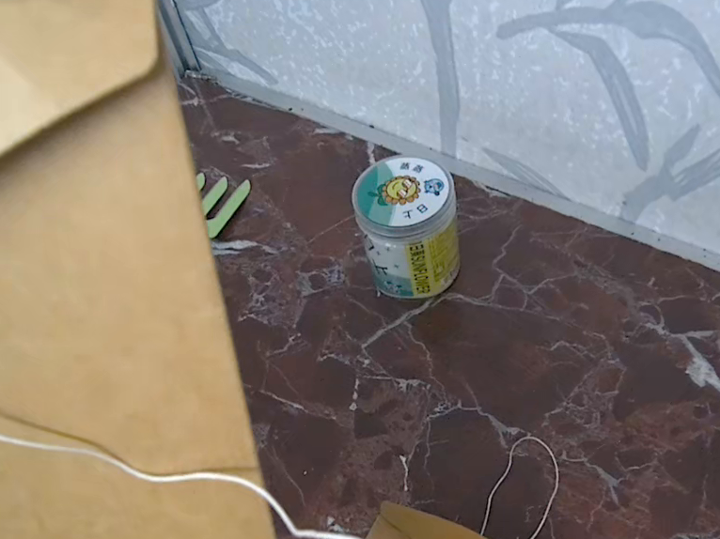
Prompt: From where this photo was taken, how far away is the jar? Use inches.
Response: The jar sits about 20.1 inches away.

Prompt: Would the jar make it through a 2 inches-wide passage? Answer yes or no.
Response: No

